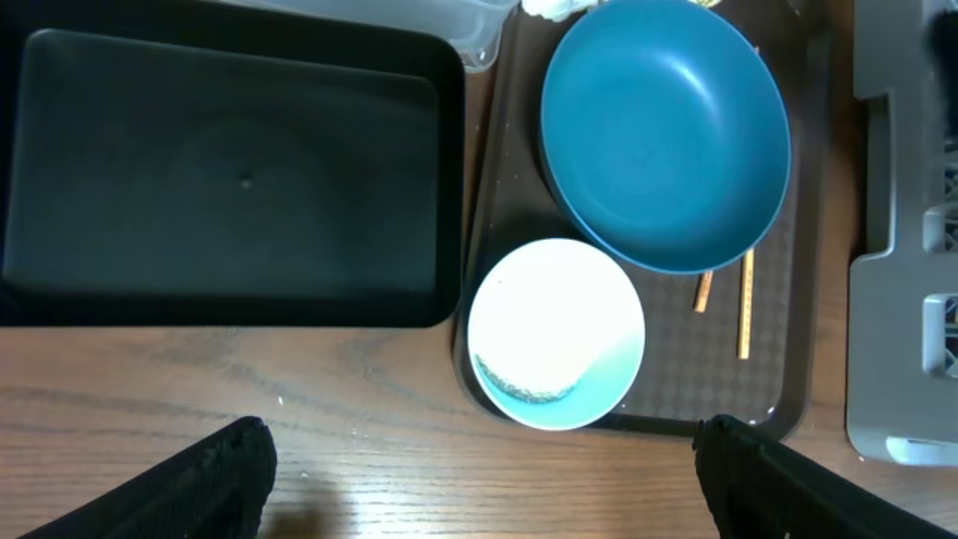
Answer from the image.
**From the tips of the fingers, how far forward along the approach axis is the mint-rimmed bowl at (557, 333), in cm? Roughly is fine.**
Approximately 22 cm.

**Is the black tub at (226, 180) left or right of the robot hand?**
Looks like left.

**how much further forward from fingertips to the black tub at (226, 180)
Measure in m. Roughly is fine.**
Close to 0.23 m.

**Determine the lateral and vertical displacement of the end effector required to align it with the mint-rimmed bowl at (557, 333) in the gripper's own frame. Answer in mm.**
The gripper should go 53 mm right and 118 mm down.

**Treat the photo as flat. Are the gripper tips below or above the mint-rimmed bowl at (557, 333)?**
The gripper tips appear below the mint-rimmed bowl at (557, 333) in the photo.

